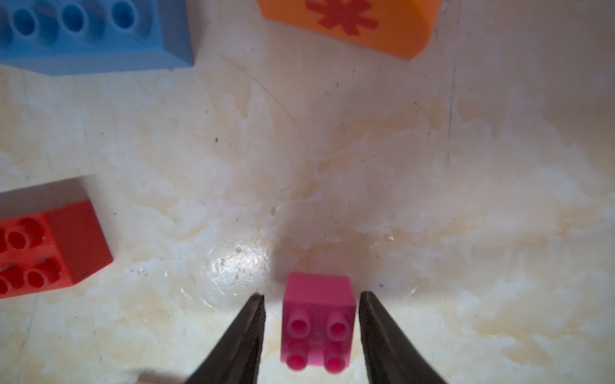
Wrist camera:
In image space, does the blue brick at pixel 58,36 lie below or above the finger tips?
above

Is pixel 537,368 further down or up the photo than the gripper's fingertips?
down

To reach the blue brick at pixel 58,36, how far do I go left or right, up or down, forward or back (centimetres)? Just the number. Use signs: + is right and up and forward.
[-9.2, +9.9, +2.9]

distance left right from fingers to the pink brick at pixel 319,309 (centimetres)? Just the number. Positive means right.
+0.4

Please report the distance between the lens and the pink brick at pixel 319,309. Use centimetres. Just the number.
9.4

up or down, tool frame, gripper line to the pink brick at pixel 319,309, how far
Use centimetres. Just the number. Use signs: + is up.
+0.2

